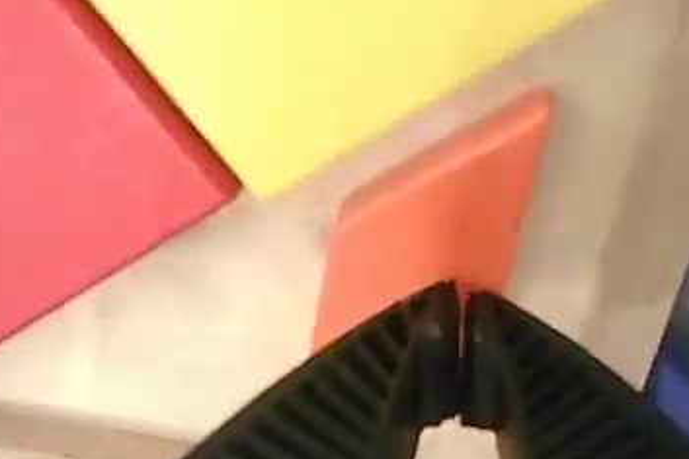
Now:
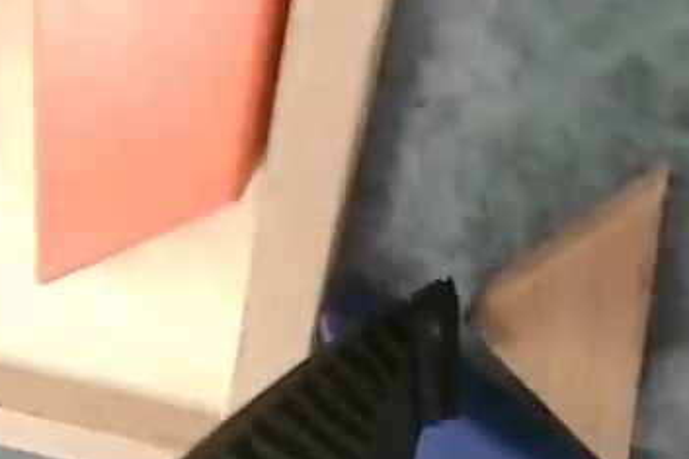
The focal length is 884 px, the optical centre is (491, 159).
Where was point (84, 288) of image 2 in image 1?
hidden
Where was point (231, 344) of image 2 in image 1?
hidden
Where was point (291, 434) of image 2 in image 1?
on the gripper
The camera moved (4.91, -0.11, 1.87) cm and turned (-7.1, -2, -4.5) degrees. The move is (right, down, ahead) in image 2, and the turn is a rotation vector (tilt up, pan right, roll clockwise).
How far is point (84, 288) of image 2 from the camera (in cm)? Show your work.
Same point in image 1: hidden, so can't triangulate
Estimated depth ≈ 12.9 cm
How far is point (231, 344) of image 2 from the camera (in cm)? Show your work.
Same point in image 1: hidden, so can't triangulate
Estimated depth ≈ 13.2 cm
